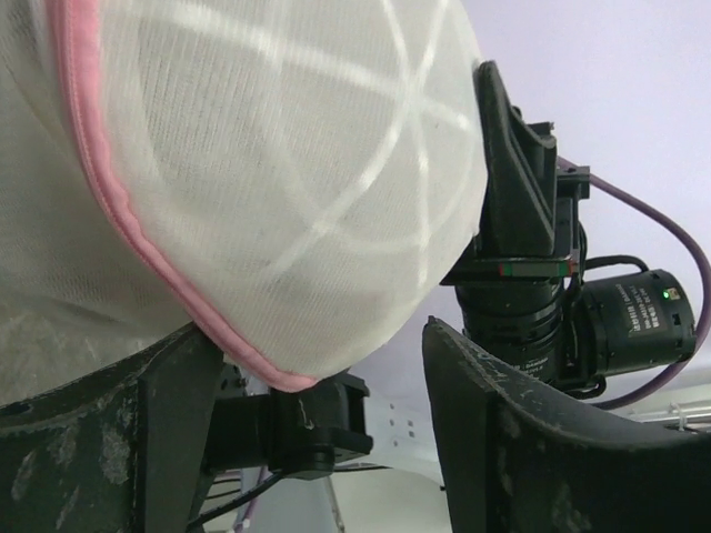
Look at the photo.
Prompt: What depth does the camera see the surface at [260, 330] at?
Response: 12.1 centimetres

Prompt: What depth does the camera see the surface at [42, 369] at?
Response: 27.4 centimetres

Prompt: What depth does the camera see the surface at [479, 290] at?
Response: 25.9 centimetres

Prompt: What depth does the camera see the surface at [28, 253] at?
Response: 11.2 centimetres

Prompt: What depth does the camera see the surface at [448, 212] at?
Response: 15.8 centimetres

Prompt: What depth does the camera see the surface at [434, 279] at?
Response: 16.0 centimetres

